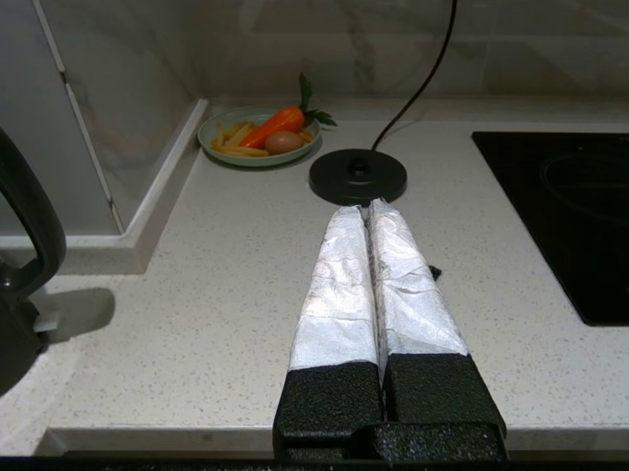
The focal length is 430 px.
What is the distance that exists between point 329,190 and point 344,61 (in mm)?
291

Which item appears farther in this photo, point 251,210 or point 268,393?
point 251,210

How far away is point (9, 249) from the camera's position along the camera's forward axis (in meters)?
0.452

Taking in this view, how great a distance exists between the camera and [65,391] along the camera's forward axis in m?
0.365

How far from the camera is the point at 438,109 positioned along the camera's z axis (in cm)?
77.8

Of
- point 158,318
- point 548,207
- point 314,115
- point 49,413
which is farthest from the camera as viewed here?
point 314,115

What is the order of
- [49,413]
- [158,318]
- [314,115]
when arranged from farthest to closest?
1. [314,115]
2. [158,318]
3. [49,413]

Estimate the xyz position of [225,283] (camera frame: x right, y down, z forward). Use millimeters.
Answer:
(-97, 52, 463)

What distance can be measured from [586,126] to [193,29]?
0.706 metres

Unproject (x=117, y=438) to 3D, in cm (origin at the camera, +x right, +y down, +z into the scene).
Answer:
(-16.0, 16.5, 34.6)

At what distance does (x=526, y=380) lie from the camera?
0.367 meters

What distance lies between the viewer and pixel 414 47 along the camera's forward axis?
72.4cm

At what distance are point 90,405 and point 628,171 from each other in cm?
76.1

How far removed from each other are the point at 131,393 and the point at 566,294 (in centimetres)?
43.9

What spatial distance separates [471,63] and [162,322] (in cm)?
65.6

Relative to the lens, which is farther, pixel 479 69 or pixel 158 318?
pixel 479 69

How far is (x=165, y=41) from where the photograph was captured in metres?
0.588

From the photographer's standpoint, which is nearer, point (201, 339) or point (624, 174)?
point (201, 339)

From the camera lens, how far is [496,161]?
2.163 ft

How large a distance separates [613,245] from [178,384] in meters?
0.508

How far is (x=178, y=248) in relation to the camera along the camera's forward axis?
511 millimetres

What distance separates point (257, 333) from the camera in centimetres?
41.1

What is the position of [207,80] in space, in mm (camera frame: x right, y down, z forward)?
(-189, -274, 759)
